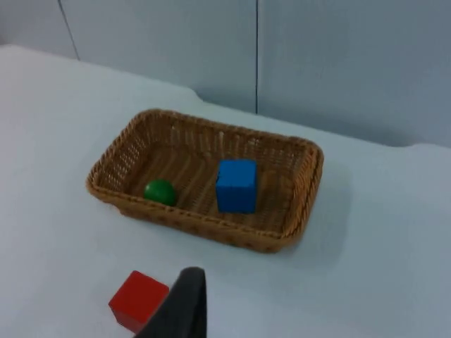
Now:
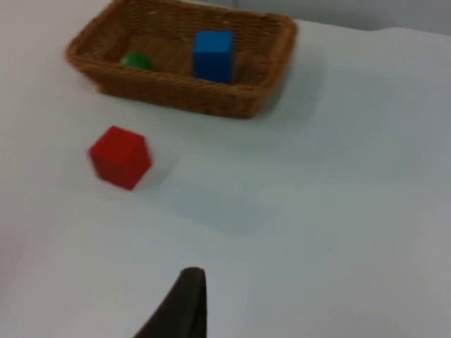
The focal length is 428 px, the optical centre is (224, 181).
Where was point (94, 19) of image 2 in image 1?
[117, 139]
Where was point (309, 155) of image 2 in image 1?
[338, 303]
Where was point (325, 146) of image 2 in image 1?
[355, 292]
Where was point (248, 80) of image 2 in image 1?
[272, 206]
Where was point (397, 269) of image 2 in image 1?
out of view
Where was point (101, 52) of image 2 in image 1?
[123, 172]
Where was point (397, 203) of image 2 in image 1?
out of view
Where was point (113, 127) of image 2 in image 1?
[134, 272]
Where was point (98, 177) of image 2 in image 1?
[117, 322]
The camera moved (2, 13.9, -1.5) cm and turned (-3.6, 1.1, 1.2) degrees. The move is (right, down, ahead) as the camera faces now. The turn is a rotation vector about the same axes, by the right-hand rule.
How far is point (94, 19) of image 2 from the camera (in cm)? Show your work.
Same point in image 1: (117, 139)
Lens distortion: small
With the camera's turn undone = (117, 139) rotated by (3.6, -1.1, -1.2) degrees = (106, 114)
Disparity in y = 114 - 19 = 95 px
Pixels from centre = 114 - 181 = -67 px
Depth = (focal length · move down - pixels from centre · move ahead) / disparity = (428 · 13.9 - (-67) · (-1.5)) / 95 = (5949.2 - 100.5) / 95 = 5848.7 / 95 = 61.6 cm
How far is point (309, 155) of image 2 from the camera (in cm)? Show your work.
Same point in image 1: (338, 303)
Lens distortion: small
With the camera's turn undone = (338, 303) rotated by (3.6, -1.1, -1.2) degrees = (330, 272)
Disparity in y = 272 - 155 = 117 px
Pixels from centre = 272 - 181 = 91 px
Depth = (focal length · move down - pixels from centre · move ahead) / disparity = (428 · 13.9 - 91 · (-1.5)) / 117 = (5949.2 - (-136.5)) / 117 = 6085.7 / 117 = 52.0 cm
